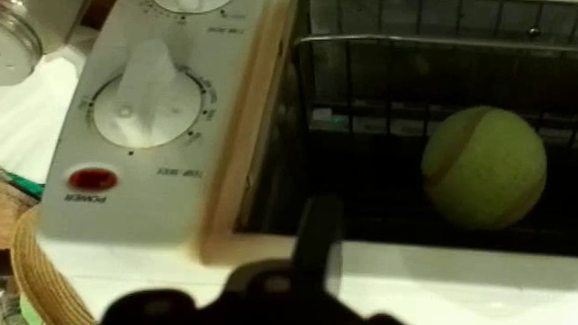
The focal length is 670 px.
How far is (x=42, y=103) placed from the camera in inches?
17.07

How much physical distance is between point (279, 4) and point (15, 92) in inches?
7.72

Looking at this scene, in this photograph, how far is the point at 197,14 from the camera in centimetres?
29.8

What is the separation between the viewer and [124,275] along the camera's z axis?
0.242 meters

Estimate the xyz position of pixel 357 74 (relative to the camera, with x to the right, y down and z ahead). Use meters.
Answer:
(0.041, -0.052, 0.394)

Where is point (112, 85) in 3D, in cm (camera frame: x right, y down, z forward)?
(-6.6, -3.0, 26.8)

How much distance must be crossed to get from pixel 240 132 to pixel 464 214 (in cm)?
12.6

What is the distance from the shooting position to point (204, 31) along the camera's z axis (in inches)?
11.49

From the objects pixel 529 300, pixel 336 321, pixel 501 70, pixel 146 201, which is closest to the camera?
pixel 336 321

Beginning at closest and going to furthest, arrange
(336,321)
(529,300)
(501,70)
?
(336,321)
(529,300)
(501,70)

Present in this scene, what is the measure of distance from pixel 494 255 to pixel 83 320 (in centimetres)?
47.3

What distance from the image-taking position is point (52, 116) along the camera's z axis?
0.444 meters

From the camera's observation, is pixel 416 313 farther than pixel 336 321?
Yes

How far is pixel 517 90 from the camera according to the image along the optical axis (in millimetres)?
381

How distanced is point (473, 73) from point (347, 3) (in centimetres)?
8.6

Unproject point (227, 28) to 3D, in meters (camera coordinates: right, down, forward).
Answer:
(-0.026, -0.058, 0.292)

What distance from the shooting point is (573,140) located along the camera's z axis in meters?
0.379

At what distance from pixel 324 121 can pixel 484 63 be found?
10.0 centimetres

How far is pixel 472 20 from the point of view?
349 mm

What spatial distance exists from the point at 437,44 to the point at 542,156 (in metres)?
0.091

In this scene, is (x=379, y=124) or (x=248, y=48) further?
(x=379, y=124)

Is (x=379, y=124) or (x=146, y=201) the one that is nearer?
(x=146, y=201)

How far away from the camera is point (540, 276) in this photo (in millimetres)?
218
